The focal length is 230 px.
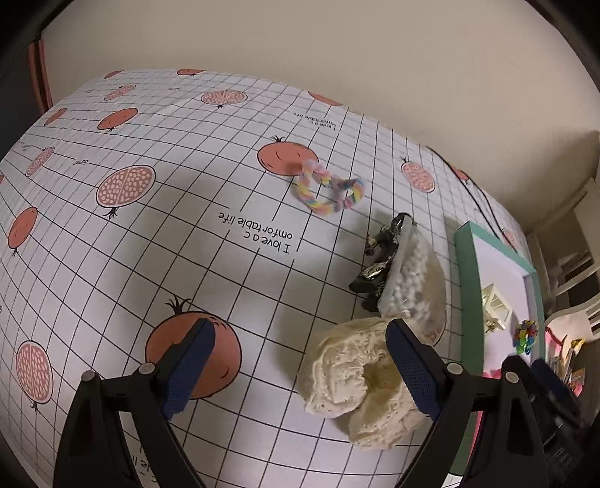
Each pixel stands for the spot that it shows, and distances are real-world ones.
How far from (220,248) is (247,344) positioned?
0.076 metres

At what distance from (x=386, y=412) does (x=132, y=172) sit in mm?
301

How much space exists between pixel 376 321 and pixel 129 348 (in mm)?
169

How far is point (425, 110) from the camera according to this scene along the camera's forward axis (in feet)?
1.041

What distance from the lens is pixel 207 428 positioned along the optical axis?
11.3cm

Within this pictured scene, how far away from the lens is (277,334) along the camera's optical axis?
15.5 cm

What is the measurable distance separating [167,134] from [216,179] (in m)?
0.113

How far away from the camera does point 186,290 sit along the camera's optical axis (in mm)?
153

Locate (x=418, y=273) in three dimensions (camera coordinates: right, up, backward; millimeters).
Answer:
(85, -11, -148)

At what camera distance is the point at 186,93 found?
0.274 metres

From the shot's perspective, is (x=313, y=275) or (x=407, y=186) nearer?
(x=313, y=275)

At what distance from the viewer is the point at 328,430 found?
0.130 m

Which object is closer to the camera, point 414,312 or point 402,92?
point 414,312

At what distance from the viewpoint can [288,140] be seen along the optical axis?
0.256 metres

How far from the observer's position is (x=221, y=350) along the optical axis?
0.141 m

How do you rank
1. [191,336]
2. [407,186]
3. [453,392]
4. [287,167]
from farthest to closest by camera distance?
[407,186] > [287,167] > [191,336] > [453,392]

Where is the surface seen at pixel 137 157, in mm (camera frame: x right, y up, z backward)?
(-183, 114, -196)

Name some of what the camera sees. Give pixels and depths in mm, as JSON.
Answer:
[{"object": "cream knitted cloth", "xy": [359, 378], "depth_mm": 113}, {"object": "bench", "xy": [187, 232], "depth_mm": 173}]
